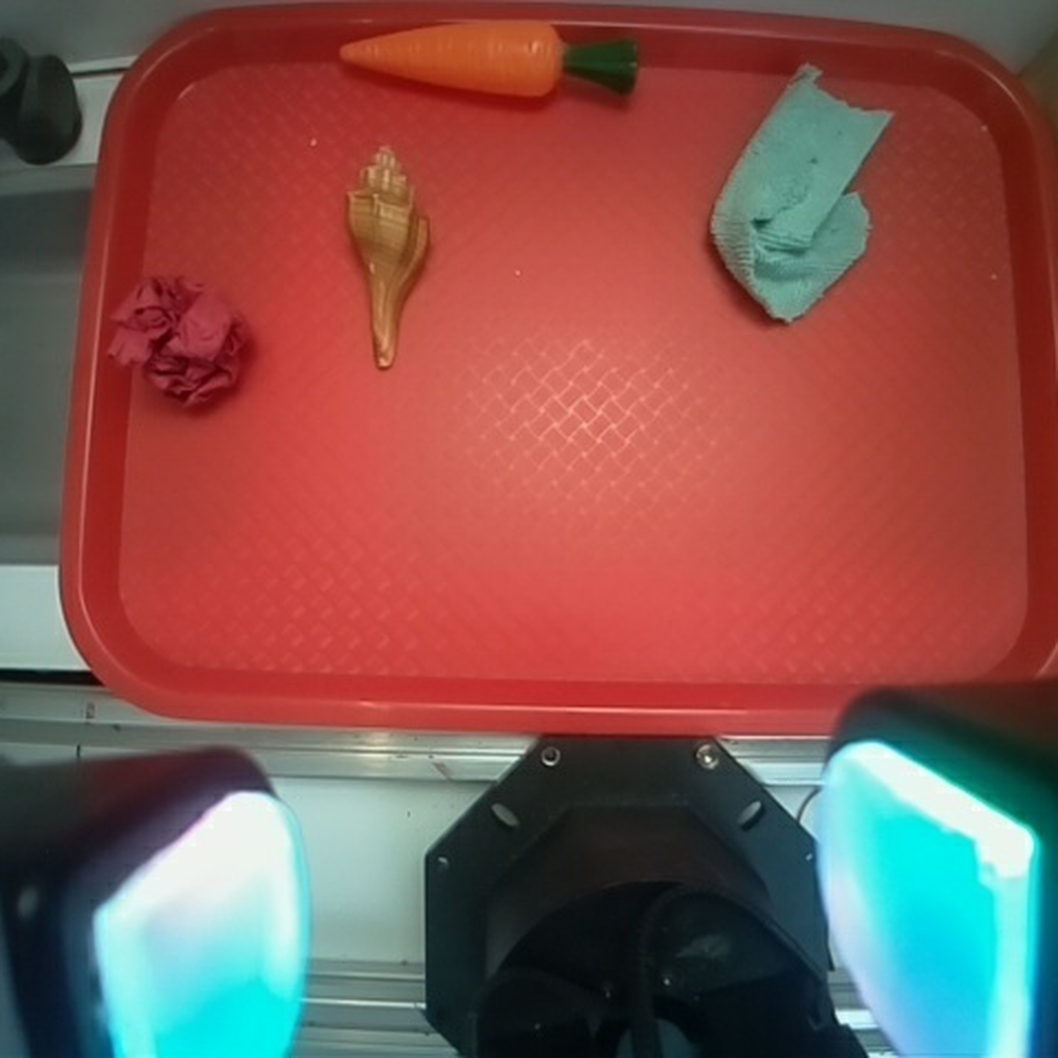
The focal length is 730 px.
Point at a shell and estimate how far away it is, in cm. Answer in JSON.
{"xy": [389, 236], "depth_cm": 27.4}
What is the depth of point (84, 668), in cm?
28.7
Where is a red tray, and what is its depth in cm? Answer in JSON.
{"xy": [624, 618], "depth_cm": 29.0}
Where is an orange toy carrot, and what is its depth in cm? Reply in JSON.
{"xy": [472, 58], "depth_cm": 28.8}
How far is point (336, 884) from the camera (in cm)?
28.2
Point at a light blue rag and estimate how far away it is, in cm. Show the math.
Position in the image: (792, 195)
Edge pixels: (739, 158), (867, 237)
Apparent size = √((867 - 739)² + (237 - 158)²) = 150 px
Real size ≈ 6.2 cm
Distance from the camera = focal length · real size / apparent size = 730 · 6.2 / 150 = 30.2 cm
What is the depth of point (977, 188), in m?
0.310
